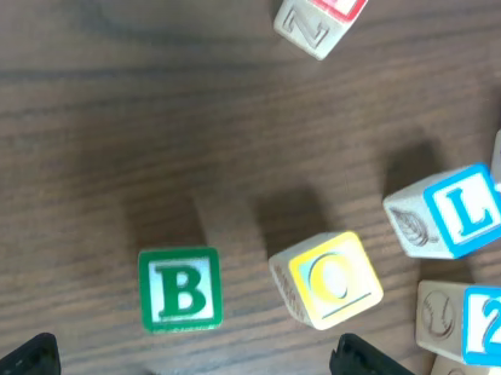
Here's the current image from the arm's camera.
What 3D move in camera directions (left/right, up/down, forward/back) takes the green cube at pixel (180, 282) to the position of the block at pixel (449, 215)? Right: 0.106m, up: 0.024m, forward: 0.011m.
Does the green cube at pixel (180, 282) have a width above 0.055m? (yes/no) No.
